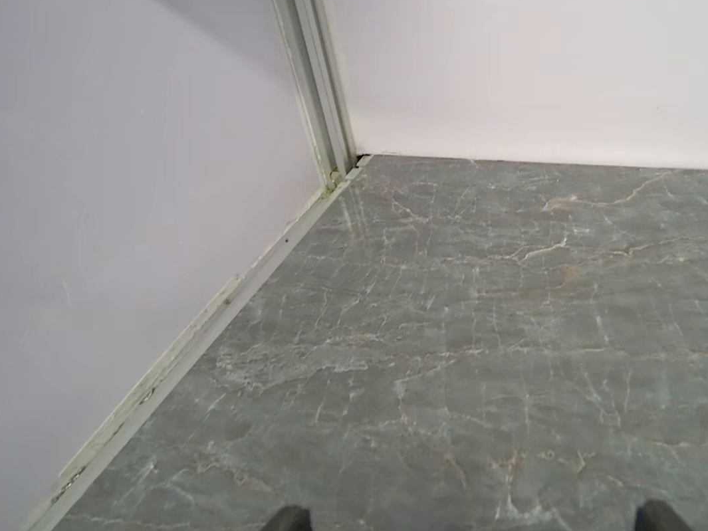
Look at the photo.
farther one between pixel (422,252) and pixel (697,334) - pixel (422,252)
nearer item, pixel (188,225) vs pixel (81,528) - pixel (81,528)
estimated 3D distance, pixel (214,307) to pixel (533,519) - 0.308 m
pixel (214,307) depth (from camera) - 0.413 m
pixel (24,115) camera range - 0.295 m
